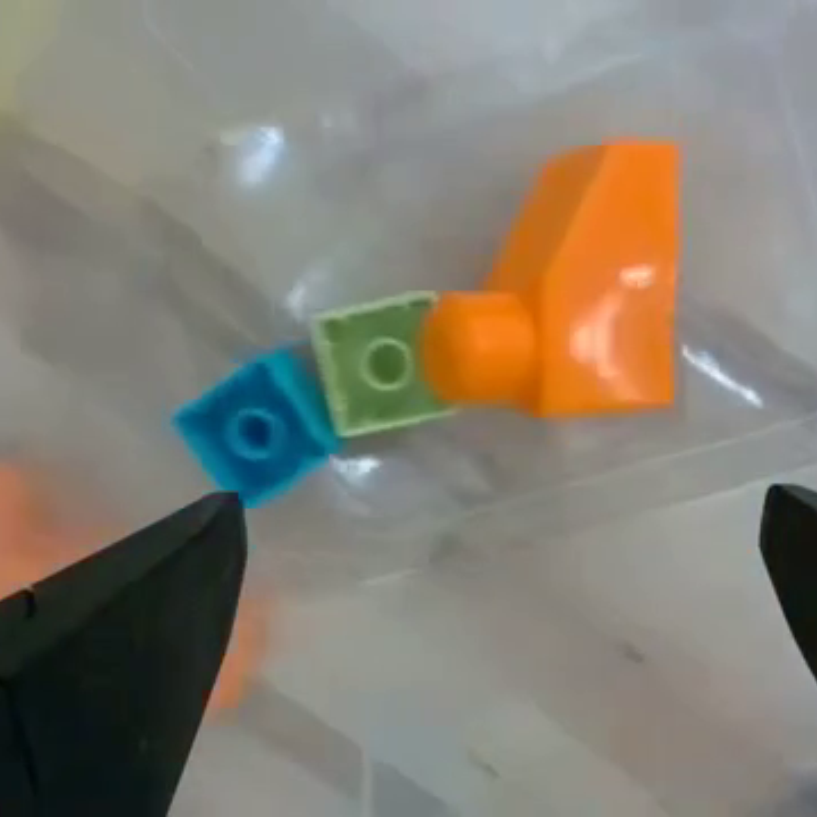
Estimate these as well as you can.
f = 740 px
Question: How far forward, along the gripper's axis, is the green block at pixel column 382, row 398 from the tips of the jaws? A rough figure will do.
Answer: 84 millimeters

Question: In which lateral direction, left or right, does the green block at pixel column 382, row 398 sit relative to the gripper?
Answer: left

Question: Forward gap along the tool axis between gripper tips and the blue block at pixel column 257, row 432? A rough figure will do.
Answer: 85 millimeters

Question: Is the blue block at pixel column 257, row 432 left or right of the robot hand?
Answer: left

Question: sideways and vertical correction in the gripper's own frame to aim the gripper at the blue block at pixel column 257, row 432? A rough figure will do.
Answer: 62 millimeters to the left, 20 millimeters down

